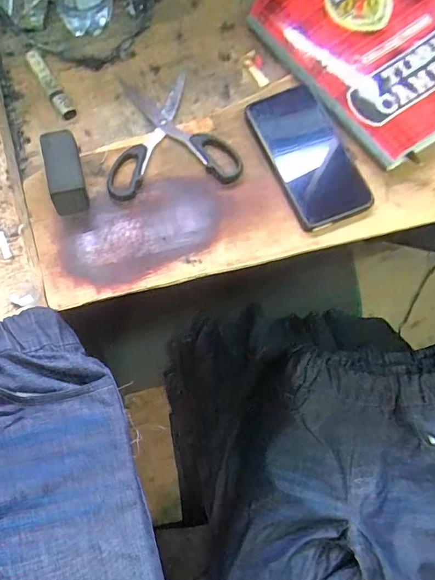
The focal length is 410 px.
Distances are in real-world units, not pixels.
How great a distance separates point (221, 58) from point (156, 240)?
0.809ft

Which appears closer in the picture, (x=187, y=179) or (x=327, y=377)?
(x=187, y=179)

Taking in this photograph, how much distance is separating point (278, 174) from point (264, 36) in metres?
0.175

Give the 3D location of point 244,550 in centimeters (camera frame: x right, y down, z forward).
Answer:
(5.3, 45.3, 64.2)

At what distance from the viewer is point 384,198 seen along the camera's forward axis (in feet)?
1.685

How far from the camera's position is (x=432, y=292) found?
4.631ft

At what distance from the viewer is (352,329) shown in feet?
3.677

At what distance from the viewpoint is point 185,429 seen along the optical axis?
1084 millimetres

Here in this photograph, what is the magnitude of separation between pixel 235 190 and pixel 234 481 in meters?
0.573

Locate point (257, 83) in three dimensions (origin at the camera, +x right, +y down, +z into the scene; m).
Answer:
(0.035, -0.220, 0.587)

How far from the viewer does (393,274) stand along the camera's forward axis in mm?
1397

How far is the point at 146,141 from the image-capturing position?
52.1 cm

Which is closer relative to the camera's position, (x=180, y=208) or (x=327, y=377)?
(x=180, y=208)

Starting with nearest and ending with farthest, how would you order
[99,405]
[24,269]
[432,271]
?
[99,405]
[24,269]
[432,271]

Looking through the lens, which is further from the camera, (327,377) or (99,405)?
(327,377)

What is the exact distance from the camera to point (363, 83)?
21.60 inches

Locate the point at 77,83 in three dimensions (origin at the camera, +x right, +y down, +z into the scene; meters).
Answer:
(-0.172, -0.227, 0.552)

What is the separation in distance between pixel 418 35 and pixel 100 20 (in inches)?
13.55

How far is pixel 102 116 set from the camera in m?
0.541

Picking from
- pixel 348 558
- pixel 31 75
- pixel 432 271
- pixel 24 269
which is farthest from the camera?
pixel 432 271

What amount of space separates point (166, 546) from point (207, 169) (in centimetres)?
88.4

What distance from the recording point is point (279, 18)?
587 millimetres

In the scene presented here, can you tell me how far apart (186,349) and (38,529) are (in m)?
0.833
